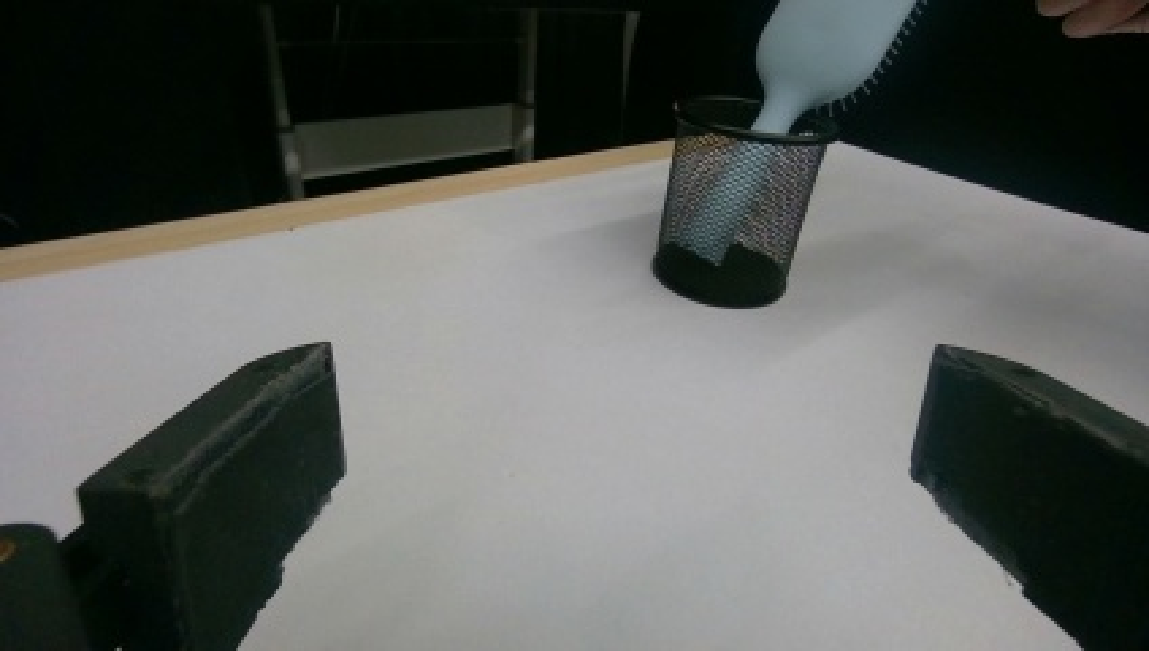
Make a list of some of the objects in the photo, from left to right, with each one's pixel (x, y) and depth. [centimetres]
1. black mesh pen holder: [735, 202], 30.7 cm
2. light blue hairbrush: [811, 55], 30.7 cm

